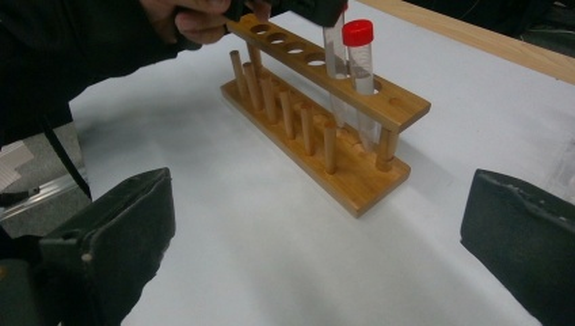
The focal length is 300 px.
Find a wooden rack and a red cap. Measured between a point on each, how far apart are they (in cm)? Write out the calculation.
Wooden rack: at (358, 174), depth ≈ 26.2 cm
Red cap: at (358, 29), depth ≈ 19.5 cm
Gap in the image plane ≈ 10.0 cm
Depth gap = 26.2 − 19.5 = 6.7 cm
Total distance = √(gap in the image plane² + depth gap²) = √(10.0² + 6.7²) = 12.0 cm
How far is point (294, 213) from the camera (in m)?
0.26
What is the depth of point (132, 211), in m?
0.07
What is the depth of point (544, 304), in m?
0.06
